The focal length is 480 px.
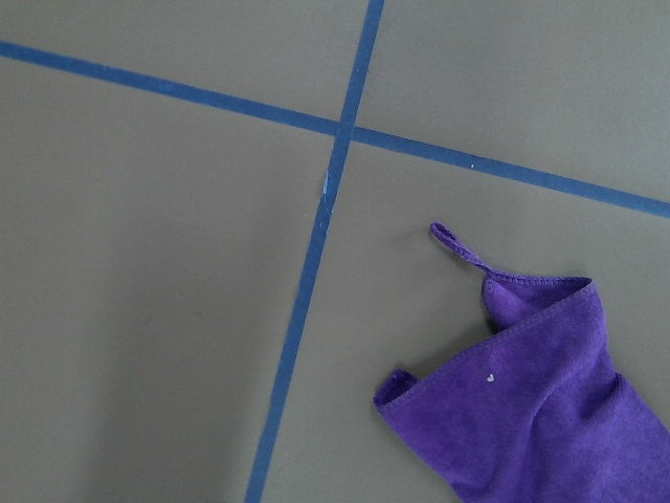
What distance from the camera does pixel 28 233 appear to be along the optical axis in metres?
0.31

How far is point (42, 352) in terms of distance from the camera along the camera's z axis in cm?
30.5

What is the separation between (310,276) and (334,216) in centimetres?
4.2

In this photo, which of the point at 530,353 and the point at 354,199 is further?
the point at 354,199

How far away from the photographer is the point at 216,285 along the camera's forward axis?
0.31m

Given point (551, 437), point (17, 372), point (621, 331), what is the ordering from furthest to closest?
point (621, 331) > point (17, 372) > point (551, 437)

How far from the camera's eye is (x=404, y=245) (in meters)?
0.32

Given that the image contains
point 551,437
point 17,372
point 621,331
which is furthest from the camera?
point 621,331

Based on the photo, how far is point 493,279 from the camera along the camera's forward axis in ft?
1.04

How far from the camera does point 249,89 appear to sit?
31.8 cm

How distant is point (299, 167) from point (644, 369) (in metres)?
0.27

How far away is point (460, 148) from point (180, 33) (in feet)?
0.65

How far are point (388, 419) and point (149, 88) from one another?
26.0cm

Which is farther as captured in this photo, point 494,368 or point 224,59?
point 224,59

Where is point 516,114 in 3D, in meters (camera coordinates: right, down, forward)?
(0.121, -0.091, 0.326)

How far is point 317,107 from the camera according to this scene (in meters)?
0.32

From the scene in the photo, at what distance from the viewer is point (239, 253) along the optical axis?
12.34 inches

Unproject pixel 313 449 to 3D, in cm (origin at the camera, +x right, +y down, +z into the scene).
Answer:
(-1.5, 12.8, 31.1)

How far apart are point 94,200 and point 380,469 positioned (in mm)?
253

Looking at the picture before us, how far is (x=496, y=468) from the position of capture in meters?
0.29

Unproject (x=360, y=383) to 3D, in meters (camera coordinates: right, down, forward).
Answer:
(0.016, 0.086, 0.315)
